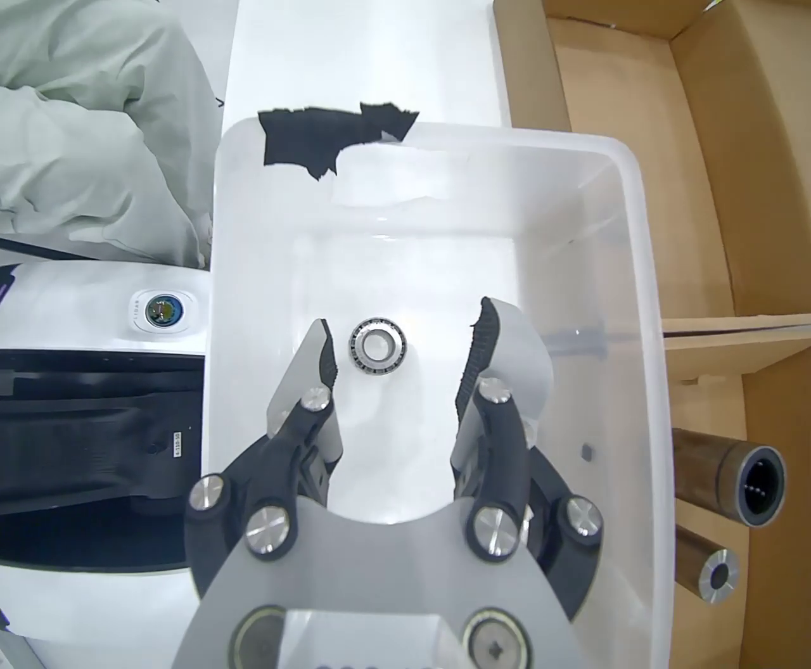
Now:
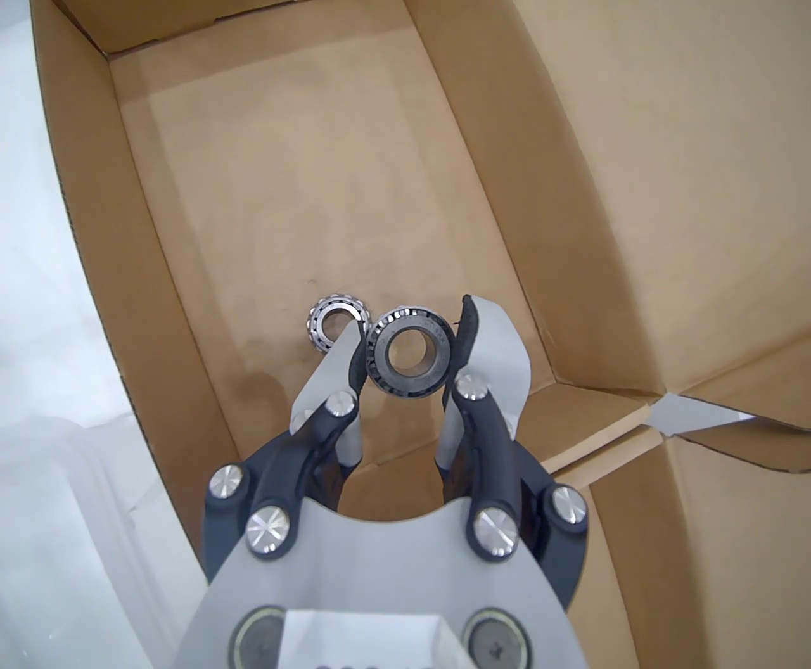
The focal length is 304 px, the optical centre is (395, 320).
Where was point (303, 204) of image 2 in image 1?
hidden
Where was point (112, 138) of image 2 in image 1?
[514, 54]
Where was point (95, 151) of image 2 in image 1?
[529, 53]
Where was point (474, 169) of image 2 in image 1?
[705, 163]
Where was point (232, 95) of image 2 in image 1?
[574, 64]
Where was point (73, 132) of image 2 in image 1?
[535, 35]
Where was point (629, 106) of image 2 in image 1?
out of view
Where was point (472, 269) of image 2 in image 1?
[698, 222]
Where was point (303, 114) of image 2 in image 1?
[613, 92]
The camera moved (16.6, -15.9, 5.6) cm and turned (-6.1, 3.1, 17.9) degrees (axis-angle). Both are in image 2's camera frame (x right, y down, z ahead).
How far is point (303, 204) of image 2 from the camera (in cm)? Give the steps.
Match in image 1: hidden, so can't triangulate
Depth ≈ 18.0 cm
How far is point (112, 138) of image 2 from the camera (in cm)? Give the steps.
Match in image 1: (514, 54)
Lens distortion: too large to triangulate
Depth ≈ 15.4 cm
